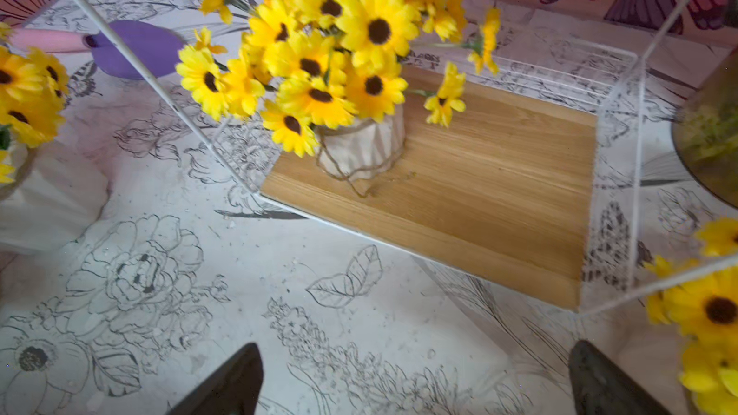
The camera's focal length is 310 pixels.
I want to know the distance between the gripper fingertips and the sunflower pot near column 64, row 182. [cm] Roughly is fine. 34
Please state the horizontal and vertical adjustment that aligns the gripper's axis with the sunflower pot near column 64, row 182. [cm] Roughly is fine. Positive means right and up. (-30, -3)
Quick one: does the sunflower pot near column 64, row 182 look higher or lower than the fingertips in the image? higher
